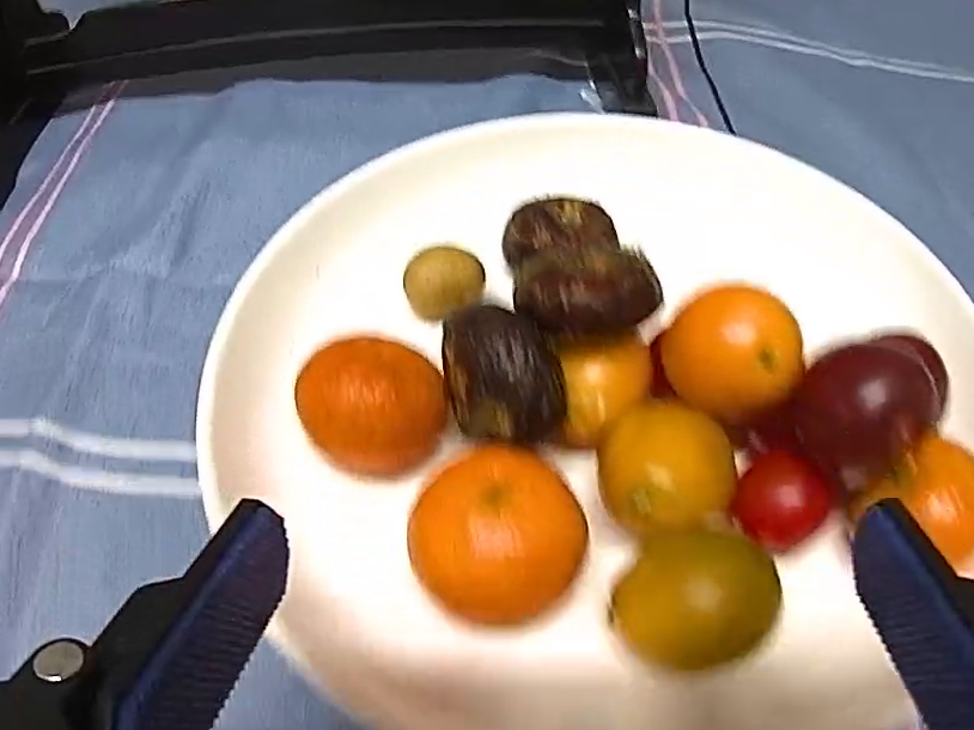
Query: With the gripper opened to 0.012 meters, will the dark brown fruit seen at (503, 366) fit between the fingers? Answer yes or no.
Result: no
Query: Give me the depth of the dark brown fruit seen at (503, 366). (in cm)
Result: ~18.2 centimeters
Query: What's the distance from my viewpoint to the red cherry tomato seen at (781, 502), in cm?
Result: ~18.6 centimeters
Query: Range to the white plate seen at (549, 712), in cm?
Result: ~16.3 centimeters
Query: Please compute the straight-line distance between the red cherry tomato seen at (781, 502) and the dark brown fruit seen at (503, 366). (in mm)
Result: ~82 millimeters
